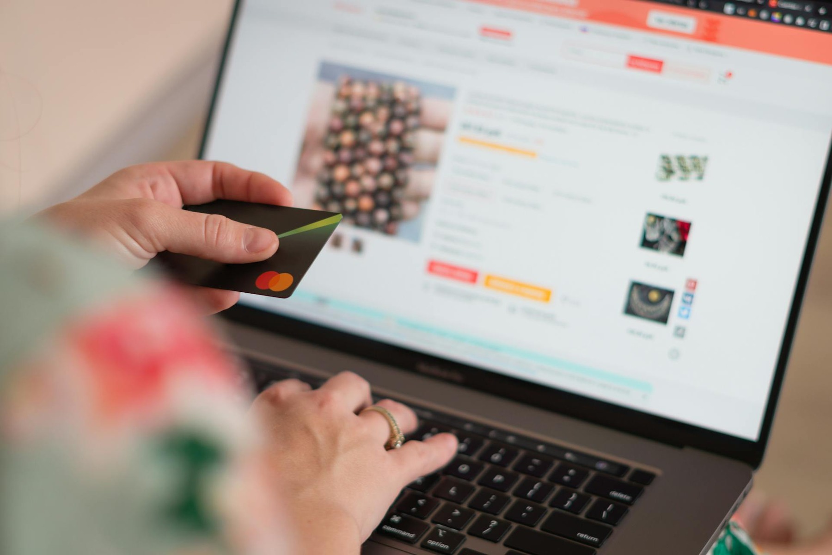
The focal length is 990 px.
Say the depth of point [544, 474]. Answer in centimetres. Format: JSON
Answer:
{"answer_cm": 54.4}
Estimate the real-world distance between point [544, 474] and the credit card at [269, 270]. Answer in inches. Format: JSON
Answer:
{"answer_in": 7.5}
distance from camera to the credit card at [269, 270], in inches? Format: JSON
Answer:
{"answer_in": 18.9}
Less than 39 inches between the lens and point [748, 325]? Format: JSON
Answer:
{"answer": true}
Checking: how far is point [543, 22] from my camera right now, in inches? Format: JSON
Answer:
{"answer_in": 23.8}
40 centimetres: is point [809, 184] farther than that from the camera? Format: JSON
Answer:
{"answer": true}
